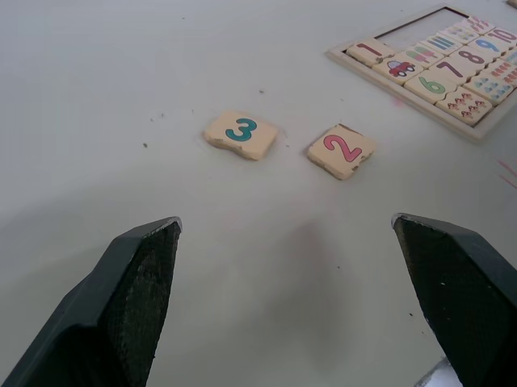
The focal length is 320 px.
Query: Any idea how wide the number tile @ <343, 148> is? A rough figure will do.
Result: 3 centimeters
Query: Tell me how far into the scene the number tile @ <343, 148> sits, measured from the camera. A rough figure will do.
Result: 17 centimeters
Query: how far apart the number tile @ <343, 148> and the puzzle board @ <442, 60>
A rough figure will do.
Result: 15 centimeters
